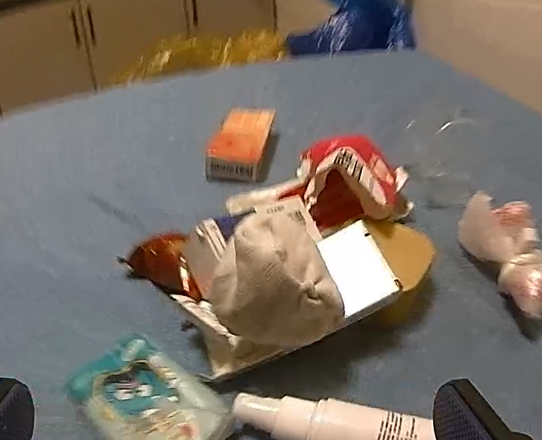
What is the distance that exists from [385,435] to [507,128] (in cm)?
44.0

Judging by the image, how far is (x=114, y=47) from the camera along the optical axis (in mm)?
1534

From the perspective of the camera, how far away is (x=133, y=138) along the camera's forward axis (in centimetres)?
47.8

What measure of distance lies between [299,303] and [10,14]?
1.60 metres

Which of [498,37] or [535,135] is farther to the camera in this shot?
[498,37]

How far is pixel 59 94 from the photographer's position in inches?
61.15

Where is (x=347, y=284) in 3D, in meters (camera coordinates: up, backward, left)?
(-0.034, -0.248, -0.041)

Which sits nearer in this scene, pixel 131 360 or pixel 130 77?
pixel 131 360

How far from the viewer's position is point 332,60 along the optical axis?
681 millimetres

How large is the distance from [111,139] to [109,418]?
34.7cm

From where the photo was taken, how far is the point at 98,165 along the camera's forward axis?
17.16 inches

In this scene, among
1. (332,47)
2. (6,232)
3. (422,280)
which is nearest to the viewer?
(422,280)

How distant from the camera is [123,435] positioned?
191 mm

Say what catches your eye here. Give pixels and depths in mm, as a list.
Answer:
- teal tissue pack (150, 411): 203 mm
- orange box (241, 141): 416 mm
- white spray bottle (345, 438): 191 mm
- red carton (353, 172): 296 mm
- grey crumpled bag (276, 280): 201 mm

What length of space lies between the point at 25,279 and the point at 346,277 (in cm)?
22.3

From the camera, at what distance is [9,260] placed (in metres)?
0.32

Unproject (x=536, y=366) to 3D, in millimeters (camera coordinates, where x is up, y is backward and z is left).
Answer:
(-85, -240, -160)

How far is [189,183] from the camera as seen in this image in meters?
0.40
